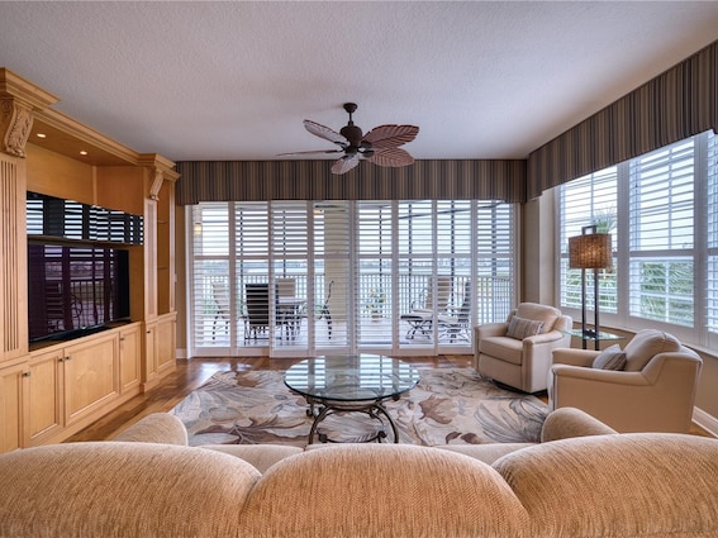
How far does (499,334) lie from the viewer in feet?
12.9

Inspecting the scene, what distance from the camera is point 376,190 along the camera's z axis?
15.4ft

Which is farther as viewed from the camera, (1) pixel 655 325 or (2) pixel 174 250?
(2) pixel 174 250

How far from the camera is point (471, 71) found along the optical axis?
2515 mm

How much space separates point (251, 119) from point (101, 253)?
1.92m

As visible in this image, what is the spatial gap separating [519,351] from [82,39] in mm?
4186

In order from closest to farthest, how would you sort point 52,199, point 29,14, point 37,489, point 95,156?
point 37,489 < point 29,14 < point 52,199 < point 95,156

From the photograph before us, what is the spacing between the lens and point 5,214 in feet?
6.95

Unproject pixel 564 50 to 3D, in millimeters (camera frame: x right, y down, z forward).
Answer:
(1368, -1464, 2285)

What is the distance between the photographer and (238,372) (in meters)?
4.09

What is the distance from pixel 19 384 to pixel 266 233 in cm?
301

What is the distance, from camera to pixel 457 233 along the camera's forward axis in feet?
15.9

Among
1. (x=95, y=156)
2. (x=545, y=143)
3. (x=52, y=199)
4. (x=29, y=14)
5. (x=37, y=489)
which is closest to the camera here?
(x=37, y=489)

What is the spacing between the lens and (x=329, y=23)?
1.99m

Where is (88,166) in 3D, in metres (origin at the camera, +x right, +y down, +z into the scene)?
(-2.84, -1.07, 3.47)

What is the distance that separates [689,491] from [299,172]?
15.1 ft

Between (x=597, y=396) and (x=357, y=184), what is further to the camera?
(x=357, y=184)

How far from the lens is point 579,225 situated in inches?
163

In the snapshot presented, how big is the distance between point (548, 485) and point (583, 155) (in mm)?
3865

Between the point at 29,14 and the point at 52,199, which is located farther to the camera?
the point at 52,199

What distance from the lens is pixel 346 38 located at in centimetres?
212

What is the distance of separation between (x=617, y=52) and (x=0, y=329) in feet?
14.6

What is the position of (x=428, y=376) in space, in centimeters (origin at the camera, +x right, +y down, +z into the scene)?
(80, 124, 390)
